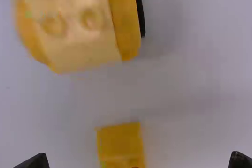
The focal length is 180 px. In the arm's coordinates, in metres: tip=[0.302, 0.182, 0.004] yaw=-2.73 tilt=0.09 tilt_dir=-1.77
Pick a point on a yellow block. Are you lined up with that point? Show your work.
Yellow block: at (123, 159)
Where the gripper would land: (136, 121)
Gap right in the picture ≈ -0.009 m
Gap up in the picture ≈ -0.016 m
Picture right, in the arm's axes = (cos(yaw), sin(yaw)) = (cos(-2.73), sin(-2.73)) = (-0.916, -0.400)
Picture up, in the arm's axes = (-sin(yaw), cos(yaw)) = (0.400, -0.916)
Move = gap right × picture right + gap up × picture up = -0.009 × (-0.916, -0.400) + (-0.016) × (0.400, -0.916) = (0.002, 0.018) m
Target = tip + move = (0.302, 0.182) + (0.002, 0.018) = (0.304, 0.200) m
Distance to move = √(0.002² + 0.018²) = 0.018 m
Lined up (within 0.02 m)? 0.018 < 0.02, so yes
